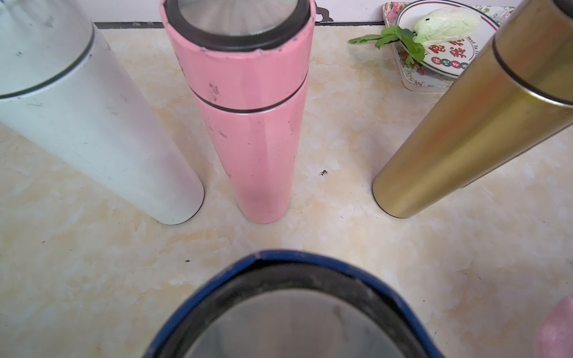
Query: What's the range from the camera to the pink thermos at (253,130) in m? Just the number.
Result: 0.12
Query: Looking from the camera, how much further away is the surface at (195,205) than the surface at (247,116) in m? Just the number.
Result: 0.16
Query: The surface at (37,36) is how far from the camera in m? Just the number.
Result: 0.09
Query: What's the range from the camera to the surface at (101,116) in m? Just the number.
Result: 0.12
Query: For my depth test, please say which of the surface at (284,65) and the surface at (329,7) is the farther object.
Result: surface at (329,7)
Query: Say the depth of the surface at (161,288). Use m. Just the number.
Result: 0.24
